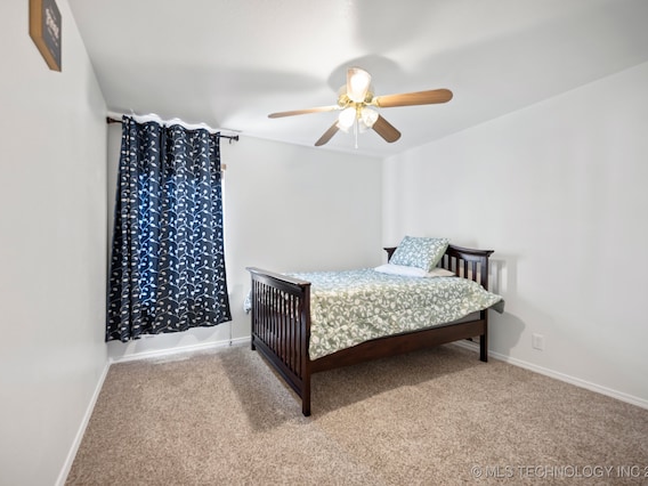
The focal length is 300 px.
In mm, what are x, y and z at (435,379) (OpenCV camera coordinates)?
(902, 1115, 2459)

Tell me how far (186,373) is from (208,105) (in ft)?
7.67

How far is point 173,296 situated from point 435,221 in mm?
2968

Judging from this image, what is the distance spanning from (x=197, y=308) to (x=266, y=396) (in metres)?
1.26

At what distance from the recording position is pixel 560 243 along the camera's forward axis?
252 centimetres

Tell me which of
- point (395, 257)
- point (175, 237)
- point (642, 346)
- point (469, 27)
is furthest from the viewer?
point (395, 257)

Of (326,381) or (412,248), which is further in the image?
(412,248)

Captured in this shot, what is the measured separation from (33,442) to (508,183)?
141 inches

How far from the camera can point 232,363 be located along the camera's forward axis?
8.82ft

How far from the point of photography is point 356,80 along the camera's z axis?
179cm

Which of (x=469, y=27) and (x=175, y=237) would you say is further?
(x=175, y=237)

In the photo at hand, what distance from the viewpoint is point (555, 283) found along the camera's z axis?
8.38ft

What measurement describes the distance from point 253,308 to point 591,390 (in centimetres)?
284

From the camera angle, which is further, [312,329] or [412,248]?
[412,248]

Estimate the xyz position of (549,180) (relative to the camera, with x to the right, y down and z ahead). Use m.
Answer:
(1.91, -0.53, 2.60)

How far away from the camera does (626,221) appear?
7.20 ft

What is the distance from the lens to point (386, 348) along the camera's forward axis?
231 cm

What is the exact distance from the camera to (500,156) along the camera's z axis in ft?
9.65

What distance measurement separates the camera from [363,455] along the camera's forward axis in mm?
1564

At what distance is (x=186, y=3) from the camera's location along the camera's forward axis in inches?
58.9

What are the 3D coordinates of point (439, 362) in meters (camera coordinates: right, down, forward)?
(1.07, 1.11, 2.81)

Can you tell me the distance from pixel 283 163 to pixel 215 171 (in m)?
0.83

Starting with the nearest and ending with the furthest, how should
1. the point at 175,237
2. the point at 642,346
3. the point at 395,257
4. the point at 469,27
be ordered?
the point at 469,27, the point at 642,346, the point at 175,237, the point at 395,257
